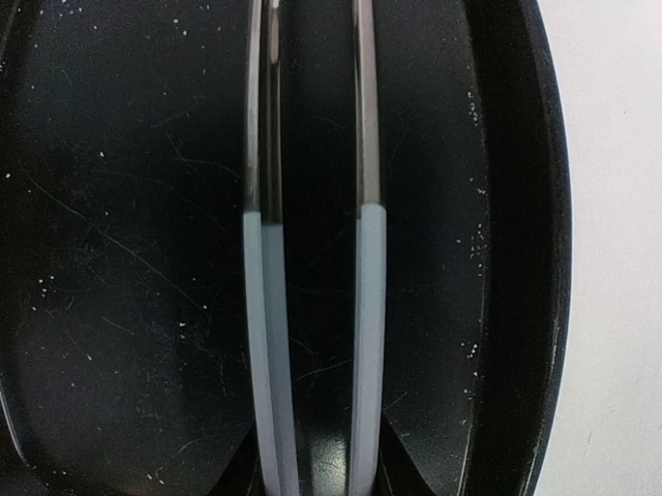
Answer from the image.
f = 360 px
- how far is point [350, 56] from point [295, 116] in real life
- 26mm
- Estimate the distance between the camera and point [224, 59].
- 102mm
- So how far away from us is point [426, 231] in this picture?
- 101mm
- distance camera point [321, 361]
- 104mm
- Give the 3D distance separating point [463, 462] and point [321, 361].
- 65mm
